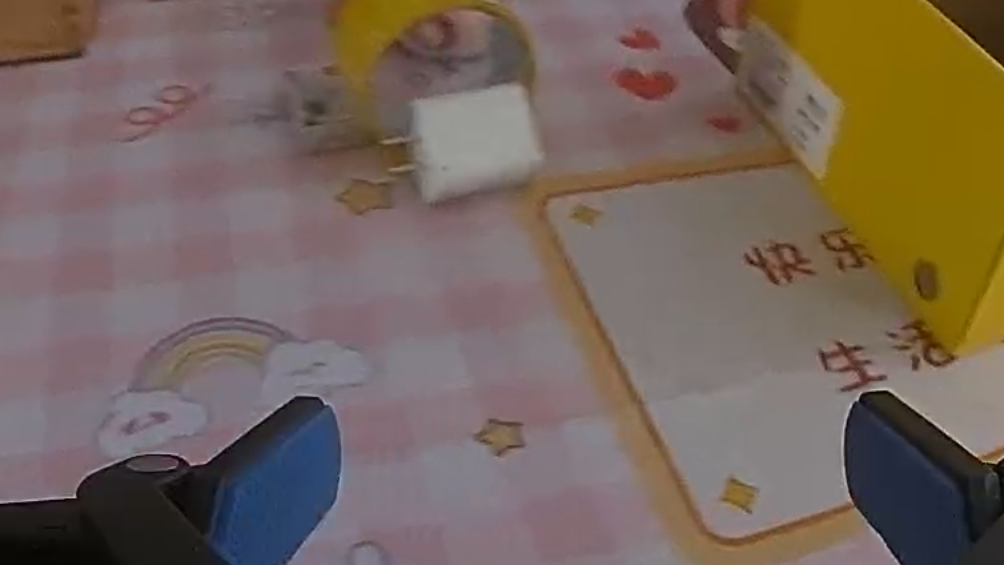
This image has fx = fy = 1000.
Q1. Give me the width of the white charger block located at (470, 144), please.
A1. about 0.057 m

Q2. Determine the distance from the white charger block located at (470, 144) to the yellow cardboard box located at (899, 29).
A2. about 0.188 m

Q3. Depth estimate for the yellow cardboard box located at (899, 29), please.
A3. about 0.400 m

